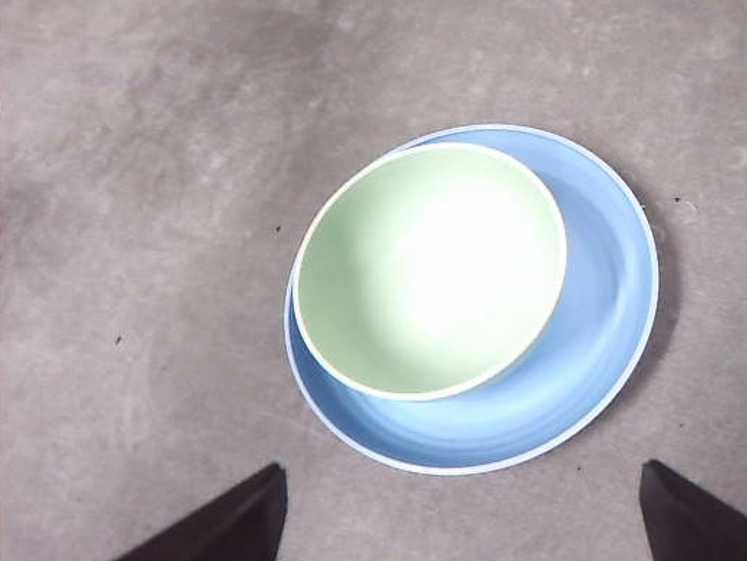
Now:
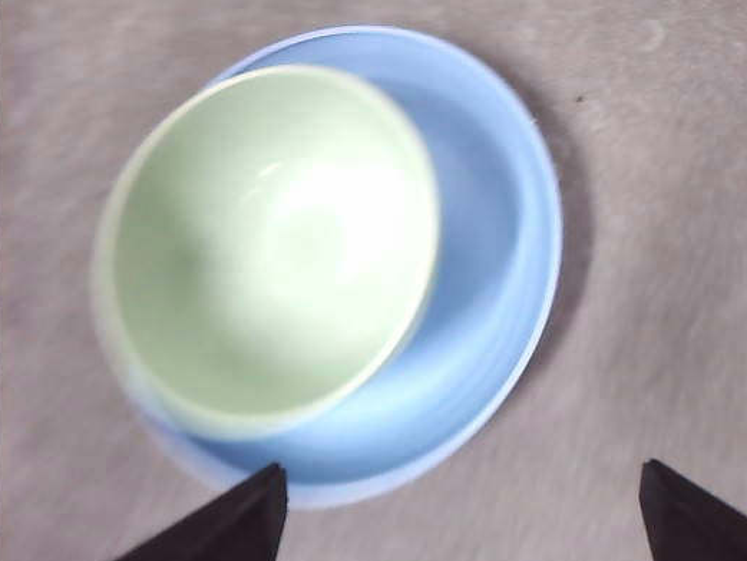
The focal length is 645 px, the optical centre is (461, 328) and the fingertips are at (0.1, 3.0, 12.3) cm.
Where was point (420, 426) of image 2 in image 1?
[519, 432]
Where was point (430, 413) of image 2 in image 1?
[529, 422]
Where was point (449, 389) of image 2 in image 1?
[547, 407]
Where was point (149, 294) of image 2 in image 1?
[320, 296]
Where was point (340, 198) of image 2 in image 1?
[475, 250]
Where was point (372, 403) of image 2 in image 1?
[475, 411]
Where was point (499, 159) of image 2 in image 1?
[608, 237]
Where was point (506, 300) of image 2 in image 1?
[604, 343]
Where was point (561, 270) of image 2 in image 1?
[654, 325]
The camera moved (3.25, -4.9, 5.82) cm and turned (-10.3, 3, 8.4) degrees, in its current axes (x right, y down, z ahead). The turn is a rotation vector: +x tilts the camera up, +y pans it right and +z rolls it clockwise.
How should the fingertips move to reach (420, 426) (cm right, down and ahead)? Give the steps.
In image 1: (519, 432)
Lens distortion: small
Corrected for the turn = (519, 432) rotated by (10.3, -3, -8.4) degrees = (491, 308)
Disparity in y = 308 − 426 = -118 px
Pixels from centre = 308 − 328 = -20 px
Depth = (focal length × move down − pixels from centre × move ahead) ÷ disparity = (645 × (-4.9) − (-20) × 5.82) ÷ (-118) = (-3160.5 − (-116.4)) ÷ (-118) = -3044.1 ÷ (-118) = 25.8 cm
Right of the camera = (x − centre x) × depth ÷ focal length = (420 − 461) × 25.8 ÷ 645 = -1.6 cm
Down from the camera = (y − centre y) × depth ÷ focal length = (426 − 328) × 25.8 ÷ 645 = 3.9 cm
From the fingertips = (right, down, depth) − fingertips = (-1.6, 3.9, 25.8) − (0.1, 3.0, 12.3) = (-1.7, 0.9, 13.5) cm
Between the fingers? no
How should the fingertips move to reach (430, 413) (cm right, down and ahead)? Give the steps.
In image 1: (529, 422)
Lens distortion: small
Corrected for the turn = (529, 422) rotated by (10.3, -3, -8.4) degrees = (499, 297)
Disparity in y = 297 − 413 = -116 px
Pixels from centre = 297 − 328 = -31 px
Depth = (focal length × move down − pixels from centre × move ahead) ÷ disparity = (645 × (-4.9) − (-31) × 5.82) ÷ (-116) = (-3160.5 − (-180.42)) ÷ (-116) = -2980.08 ÷ (-116) = 25.7 cm
Right of the camera = (x − centre x) × depth ÷ focal length = (430 − 461) × 25.7 ÷ 645 = -1.2 cm
Down from the camera = (y − centre y) × depth ÷ focal length = (413 − 328) × 25.7 ÷ 645 = 3.4 cm
From the fingertips = (right, down, depth) − fingertips = (-1.2, 3.4, 25.7) − (0.1, 3.0, 12.3) = (-1.3, 0.4, 13.4) cm
Between the fingers? no
